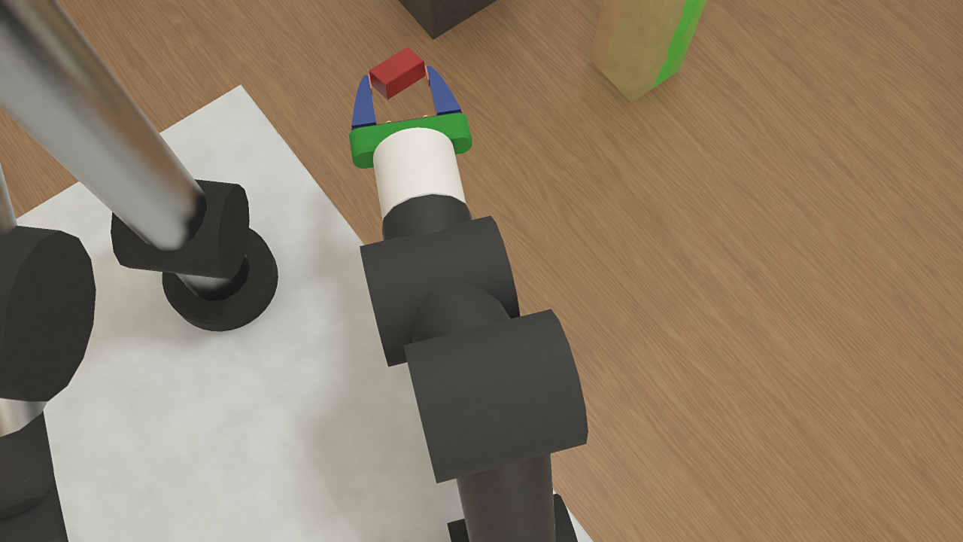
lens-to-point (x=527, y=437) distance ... 23.1 inches
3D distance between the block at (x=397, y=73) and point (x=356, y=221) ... 45.0 inches
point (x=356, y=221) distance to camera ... 76.7 inches
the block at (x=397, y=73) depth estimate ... 32.4 inches
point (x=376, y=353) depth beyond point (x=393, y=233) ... 10.6 inches
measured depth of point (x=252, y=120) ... 42.7 inches
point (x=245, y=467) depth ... 36.7 inches
